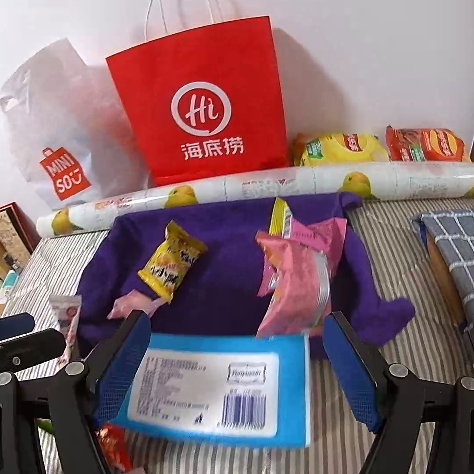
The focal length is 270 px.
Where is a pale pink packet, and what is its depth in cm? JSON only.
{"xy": [301, 296], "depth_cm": 19.8}
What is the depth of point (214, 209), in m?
0.377
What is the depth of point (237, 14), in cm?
31.9
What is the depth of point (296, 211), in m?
0.357
